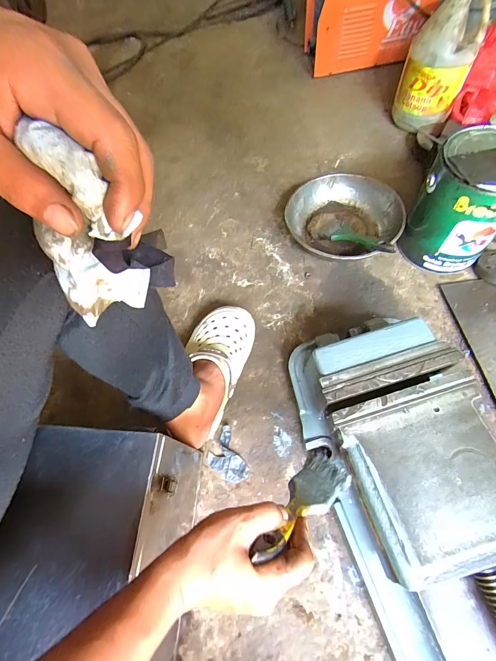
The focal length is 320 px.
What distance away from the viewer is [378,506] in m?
0.387

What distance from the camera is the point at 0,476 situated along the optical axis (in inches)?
10.05

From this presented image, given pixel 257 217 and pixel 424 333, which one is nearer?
pixel 424 333

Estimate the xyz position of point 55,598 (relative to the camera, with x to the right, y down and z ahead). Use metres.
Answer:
(-0.181, 0.252, 0.297)

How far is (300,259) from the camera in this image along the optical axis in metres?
0.716

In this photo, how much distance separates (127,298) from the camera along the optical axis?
21.9 centimetres

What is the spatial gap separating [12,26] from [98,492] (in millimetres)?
373

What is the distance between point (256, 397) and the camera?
594 millimetres

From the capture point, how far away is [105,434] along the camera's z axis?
0.363 meters

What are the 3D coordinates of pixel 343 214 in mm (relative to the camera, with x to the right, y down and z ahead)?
(233, -283, 769)

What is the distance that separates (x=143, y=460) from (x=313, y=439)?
28.2cm

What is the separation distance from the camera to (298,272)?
70.4cm

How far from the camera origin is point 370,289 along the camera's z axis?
670 millimetres

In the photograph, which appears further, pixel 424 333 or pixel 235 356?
pixel 235 356

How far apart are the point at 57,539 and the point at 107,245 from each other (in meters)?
0.333

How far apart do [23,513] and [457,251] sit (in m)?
0.778

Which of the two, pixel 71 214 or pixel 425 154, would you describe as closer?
pixel 71 214

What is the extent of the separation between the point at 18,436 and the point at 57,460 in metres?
0.120

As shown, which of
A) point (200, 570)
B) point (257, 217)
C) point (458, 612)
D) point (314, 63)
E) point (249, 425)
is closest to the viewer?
point (200, 570)

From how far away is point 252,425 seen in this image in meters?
0.569

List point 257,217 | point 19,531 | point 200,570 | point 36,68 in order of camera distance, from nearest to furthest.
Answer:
point 36,68, point 200,570, point 19,531, point 257,217

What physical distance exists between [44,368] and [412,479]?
0.420 meters

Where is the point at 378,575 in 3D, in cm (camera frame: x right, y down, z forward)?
(18.3, 34.3, 44.1)
